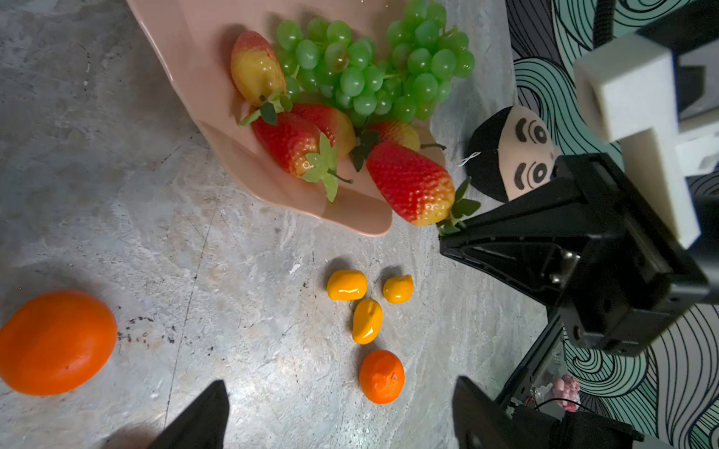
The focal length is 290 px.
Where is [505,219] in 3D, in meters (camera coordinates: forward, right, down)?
(0.185, 0.091, -0.003)

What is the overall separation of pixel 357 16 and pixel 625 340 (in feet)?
0.959

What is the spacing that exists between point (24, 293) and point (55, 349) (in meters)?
0.039

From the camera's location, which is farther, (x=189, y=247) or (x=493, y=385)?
(x=493, y=385)

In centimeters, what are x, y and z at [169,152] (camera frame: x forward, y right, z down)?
(17.5, -12.2, -4.3)

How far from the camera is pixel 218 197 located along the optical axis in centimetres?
19.4

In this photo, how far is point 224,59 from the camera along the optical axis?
186mm

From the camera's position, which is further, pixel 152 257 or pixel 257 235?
pixel 257 235

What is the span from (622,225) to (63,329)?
27.1cm

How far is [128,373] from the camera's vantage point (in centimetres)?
15.6

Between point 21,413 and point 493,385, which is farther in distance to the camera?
point 493,385

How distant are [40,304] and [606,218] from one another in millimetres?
277

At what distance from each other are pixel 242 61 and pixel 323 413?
258mm

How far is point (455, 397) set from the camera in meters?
0.095

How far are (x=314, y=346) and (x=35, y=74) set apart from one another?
0.236 m

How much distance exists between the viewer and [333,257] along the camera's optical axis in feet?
0.838

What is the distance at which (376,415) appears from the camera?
0.922 ft

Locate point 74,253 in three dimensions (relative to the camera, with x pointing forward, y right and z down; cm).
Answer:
(14.3, -15.3, 1.4)

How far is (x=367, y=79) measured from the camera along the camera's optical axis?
0.220 metres

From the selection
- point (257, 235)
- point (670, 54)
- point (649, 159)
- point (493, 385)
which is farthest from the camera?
point (493, 385)

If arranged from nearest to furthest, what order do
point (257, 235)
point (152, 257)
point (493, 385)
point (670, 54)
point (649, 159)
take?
point (670, 54) → point (649, 159) → point (152, 257) → point (257, 235) → point (493, 385)

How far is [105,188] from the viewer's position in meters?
0.153

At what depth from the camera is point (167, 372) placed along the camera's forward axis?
169 mm
